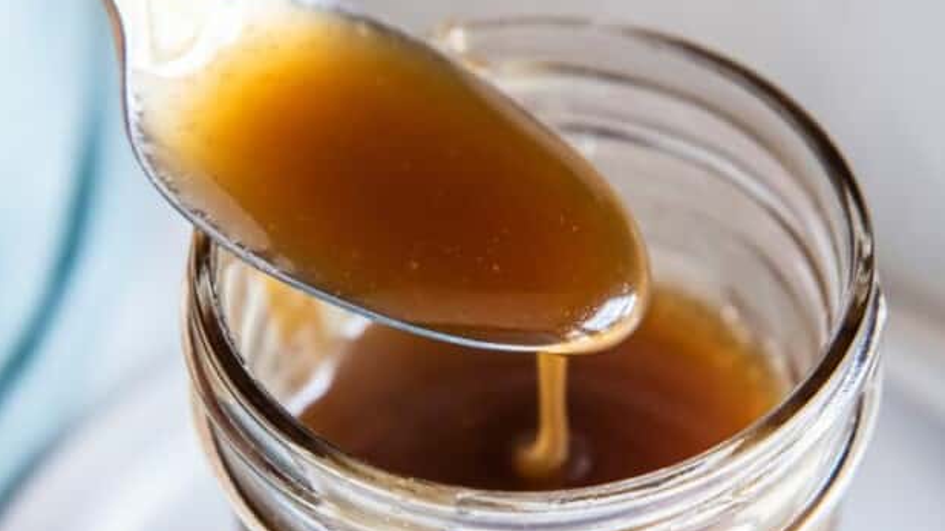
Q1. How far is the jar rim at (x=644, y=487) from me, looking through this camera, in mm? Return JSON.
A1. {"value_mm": 294}

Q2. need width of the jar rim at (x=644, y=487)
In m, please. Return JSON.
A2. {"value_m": 0.066}

